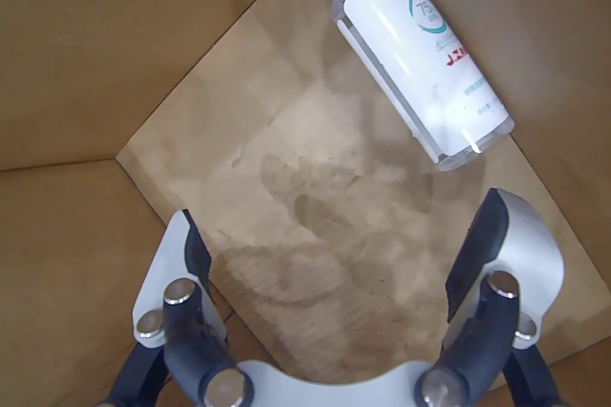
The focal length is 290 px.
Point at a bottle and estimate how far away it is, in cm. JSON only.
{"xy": [387, 18], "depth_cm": 12.3}
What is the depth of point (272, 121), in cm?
18.2
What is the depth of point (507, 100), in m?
0.13
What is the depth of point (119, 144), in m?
0.20
